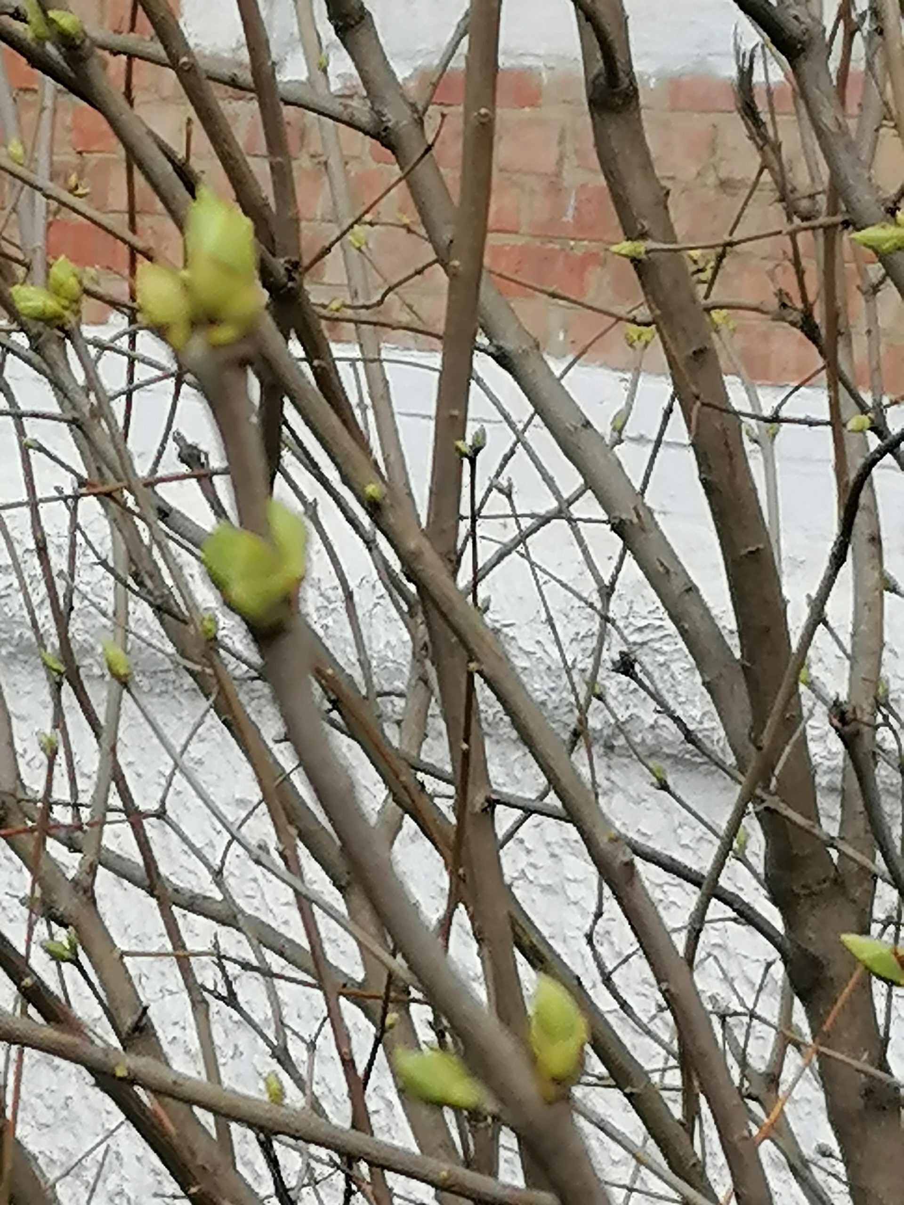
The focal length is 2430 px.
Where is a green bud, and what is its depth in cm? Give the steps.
Location: (222, 264)
Edges: (206, 187), (233, 340)
Size in pixels = √((233 - 206)² + (340 - 187)²) = 155 px
Actual size ≈ 2.0 cm
Depth = focal length × actual size / size in pixels = 2430 × 2.0 / 155 = 31.4 cm
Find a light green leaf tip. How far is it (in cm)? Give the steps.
Location: (438, 1079)
Edges: (393, 1057), (485, 1100)
Size in pixels = √((485 - 393)² + (1100 - 1057)²) = 102 px
Actual size ≈ 1.7 cm
Depth = focal length × actual size / size in pixels = 2430 × 1.7 / 102 = 40.5 cm
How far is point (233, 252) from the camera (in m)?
0.312
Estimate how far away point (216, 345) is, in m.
0.300
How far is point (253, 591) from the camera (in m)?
0.307
